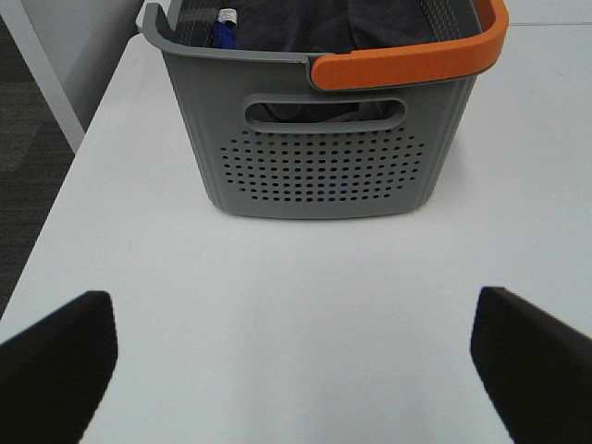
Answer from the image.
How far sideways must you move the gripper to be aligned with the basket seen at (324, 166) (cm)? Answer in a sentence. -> It comes to 2.9 cm right.
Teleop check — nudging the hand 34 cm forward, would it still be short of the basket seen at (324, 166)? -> no
